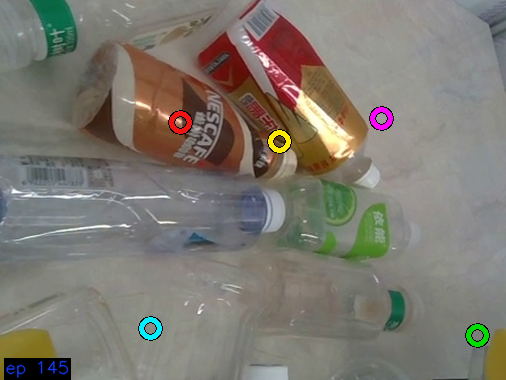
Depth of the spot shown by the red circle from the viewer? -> about 256mm
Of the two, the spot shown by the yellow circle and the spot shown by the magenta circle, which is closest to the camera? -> the spot shown by the yellow circle
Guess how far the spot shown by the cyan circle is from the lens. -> about 271mm
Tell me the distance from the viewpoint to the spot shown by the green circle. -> about 492mm
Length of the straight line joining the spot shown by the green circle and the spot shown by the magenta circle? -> about 278mm
